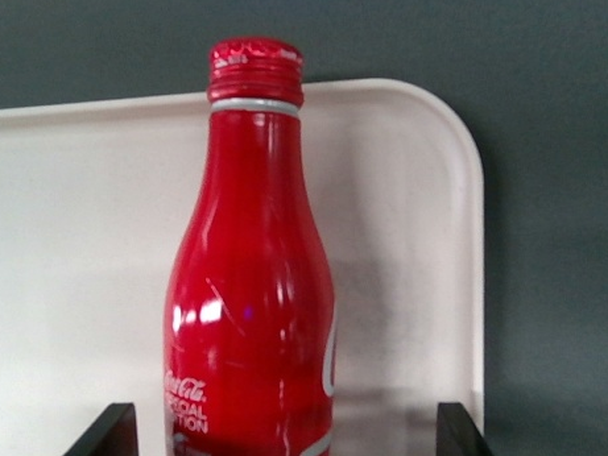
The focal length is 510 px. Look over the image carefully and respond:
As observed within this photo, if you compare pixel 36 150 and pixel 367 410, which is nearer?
pixel 367 410

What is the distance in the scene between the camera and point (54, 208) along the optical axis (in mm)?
211

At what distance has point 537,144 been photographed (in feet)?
0.552

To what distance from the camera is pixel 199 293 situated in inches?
5.44

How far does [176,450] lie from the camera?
0.143m

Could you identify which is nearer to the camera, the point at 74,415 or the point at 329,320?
the point at 329,320

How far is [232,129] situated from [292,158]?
0.019m

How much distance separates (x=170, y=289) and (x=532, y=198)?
0.120 m

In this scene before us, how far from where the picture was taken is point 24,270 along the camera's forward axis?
214 mm

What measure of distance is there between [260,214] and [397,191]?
59 mm

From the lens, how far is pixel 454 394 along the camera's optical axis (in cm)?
17.2

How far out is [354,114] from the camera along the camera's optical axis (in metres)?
0.182

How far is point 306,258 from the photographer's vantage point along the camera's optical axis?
0.144m

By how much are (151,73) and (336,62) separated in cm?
7.4

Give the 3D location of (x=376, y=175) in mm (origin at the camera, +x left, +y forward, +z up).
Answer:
(-26, 180, 18)

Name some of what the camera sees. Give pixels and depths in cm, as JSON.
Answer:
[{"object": "tray", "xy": [16, 249], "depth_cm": 21.5}, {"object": "bottle", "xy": [256, 318], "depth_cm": 13.4}]

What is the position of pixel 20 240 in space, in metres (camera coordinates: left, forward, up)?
(0.119, 0.215, -0.005)

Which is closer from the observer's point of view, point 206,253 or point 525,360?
point 206,253
